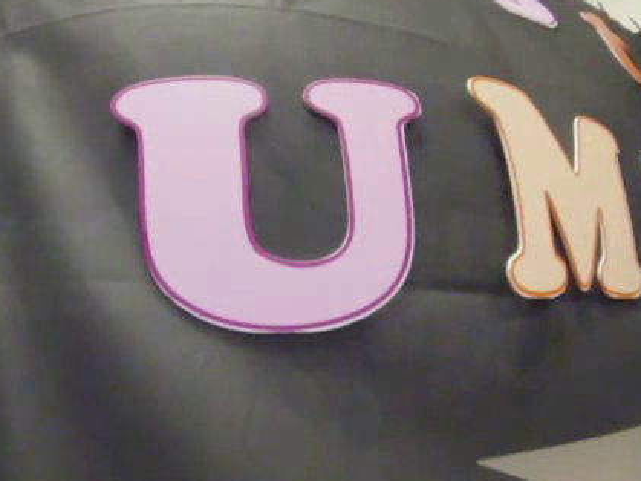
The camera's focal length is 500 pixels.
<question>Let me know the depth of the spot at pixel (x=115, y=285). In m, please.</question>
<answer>Looks like 0.420 meters.</answer>
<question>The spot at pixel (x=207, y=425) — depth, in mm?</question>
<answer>Roughly 409 millimeters from the viewpoint.</answer>
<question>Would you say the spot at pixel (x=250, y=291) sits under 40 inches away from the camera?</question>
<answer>Yes</answer>
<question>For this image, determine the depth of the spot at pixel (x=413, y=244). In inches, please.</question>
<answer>Maybe 19.9 inches.</answer>
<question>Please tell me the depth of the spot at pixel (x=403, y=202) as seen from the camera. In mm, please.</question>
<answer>509 millimeters, roughly.</answer>
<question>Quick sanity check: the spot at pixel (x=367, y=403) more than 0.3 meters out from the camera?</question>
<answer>Yes</answer>
